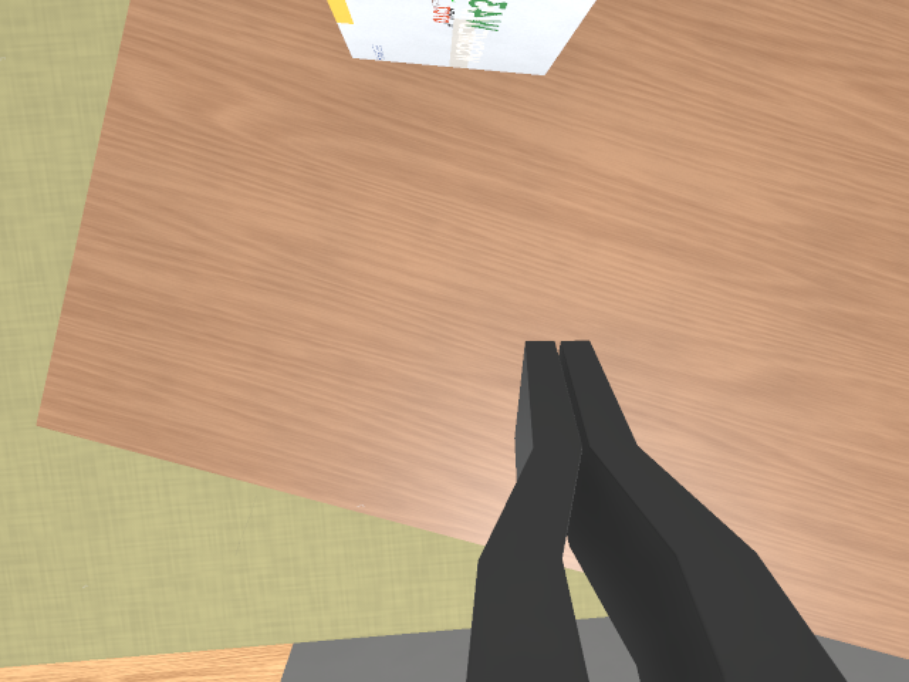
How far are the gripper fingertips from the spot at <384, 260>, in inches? 5.0 in.
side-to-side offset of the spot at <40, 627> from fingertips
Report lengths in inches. Left 6.5 in.
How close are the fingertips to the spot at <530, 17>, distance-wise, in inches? 4.0 in.
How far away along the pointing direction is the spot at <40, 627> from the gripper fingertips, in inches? 2.1 in.
